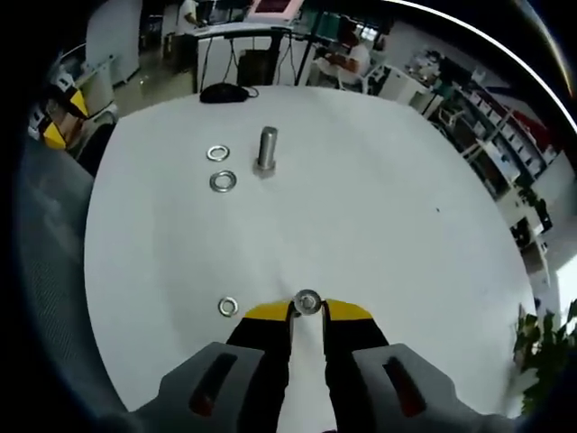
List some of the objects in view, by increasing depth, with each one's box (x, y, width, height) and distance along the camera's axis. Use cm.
silver metal washer: [293, 290, 29, 25], 12.3 cm
silver metal washer: [218, 297, 21, 21], 15.7 cm
silver metal washer: [209, 170, 28, 23], 23.8 cm
silver metal bolt: [254, 126, 24, 50], 23.9 cm
silver metal washer: [206, 145, 24, 16], 25.7 cm
black computer mouse: [200, 82, 49, 22], 32.4 cm
white chair: [337, 56, 49, 39], 240.9 cm

